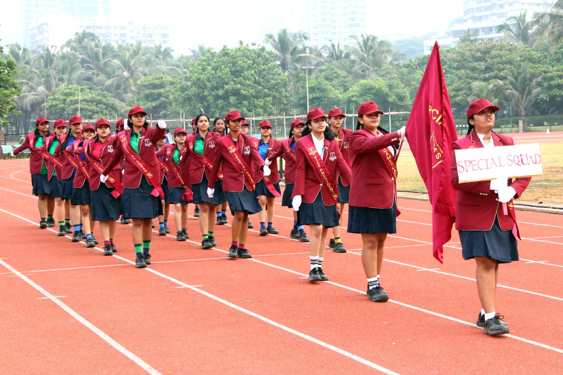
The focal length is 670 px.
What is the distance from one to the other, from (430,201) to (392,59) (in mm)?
74674

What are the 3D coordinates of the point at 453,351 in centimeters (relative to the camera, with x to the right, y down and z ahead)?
(130, 124, 506)

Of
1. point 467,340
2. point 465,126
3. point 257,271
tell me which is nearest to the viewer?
point 467,340

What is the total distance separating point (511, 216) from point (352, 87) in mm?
58358

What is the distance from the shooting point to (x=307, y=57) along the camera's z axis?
69750mm

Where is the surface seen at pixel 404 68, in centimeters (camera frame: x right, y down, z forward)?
(1277, -1241, 6956)

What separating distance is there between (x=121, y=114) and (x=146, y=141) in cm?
6051

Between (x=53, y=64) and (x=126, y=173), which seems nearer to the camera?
(x=126, y=173)

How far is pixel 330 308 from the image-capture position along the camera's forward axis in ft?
21.0

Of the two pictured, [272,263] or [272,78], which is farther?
[272,78]

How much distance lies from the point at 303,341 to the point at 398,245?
4.89 meters

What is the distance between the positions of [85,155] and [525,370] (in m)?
7.86

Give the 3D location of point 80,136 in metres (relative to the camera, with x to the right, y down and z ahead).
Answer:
(-3.37, -0.85, 11.23)

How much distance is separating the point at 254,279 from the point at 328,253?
1914 millimetres

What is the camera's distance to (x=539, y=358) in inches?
191

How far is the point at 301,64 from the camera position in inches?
2768

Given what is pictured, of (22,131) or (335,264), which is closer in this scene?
(335,264)

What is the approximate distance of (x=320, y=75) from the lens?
226 feet

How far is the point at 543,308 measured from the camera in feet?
20.3

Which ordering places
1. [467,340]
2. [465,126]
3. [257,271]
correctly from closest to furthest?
[467,340] < [257,271] < [465,126]

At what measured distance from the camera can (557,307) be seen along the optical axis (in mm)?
6223

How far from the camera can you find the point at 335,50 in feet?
256

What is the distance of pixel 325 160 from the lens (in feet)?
25.4
